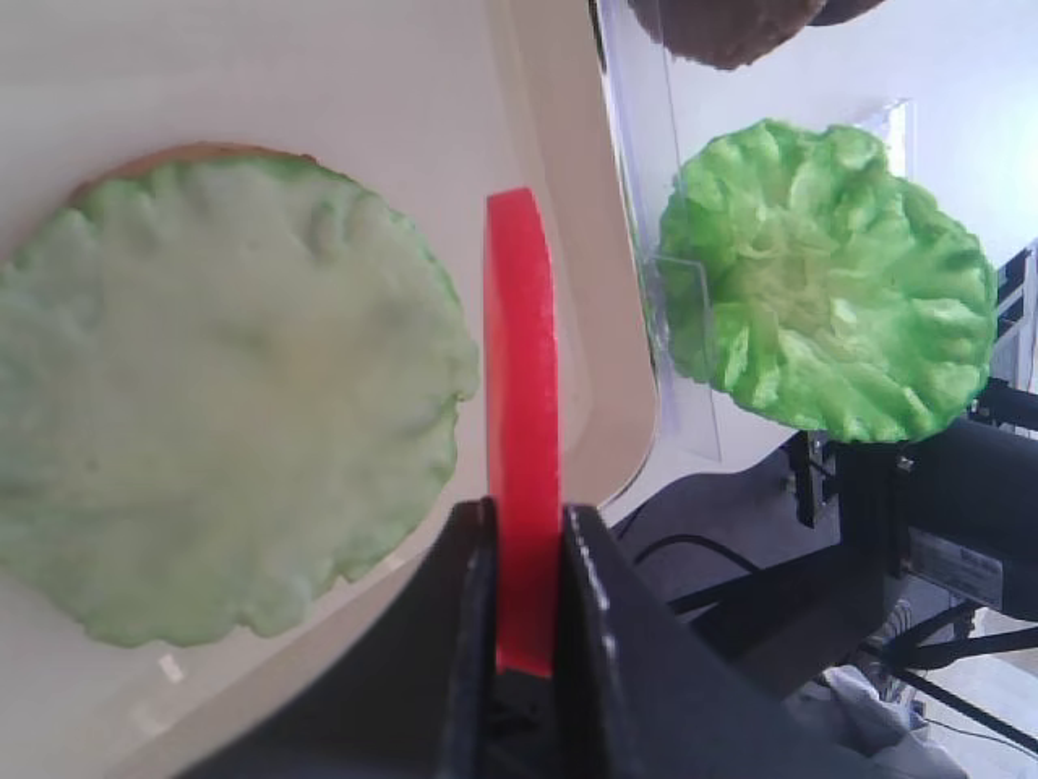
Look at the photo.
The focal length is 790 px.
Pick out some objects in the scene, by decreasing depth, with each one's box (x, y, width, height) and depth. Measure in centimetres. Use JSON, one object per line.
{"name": "green lettuce leaf", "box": [660, 120, 336, 321], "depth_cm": 26.3}
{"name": "clear plastic piece", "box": [598, 0, 122, 459], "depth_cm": 24.2}
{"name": "beige tray", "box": [0, 0, 657, 779], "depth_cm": 22.0}
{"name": "green lettuce leaf", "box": [0, 156, 478, 490], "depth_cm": 17.9}

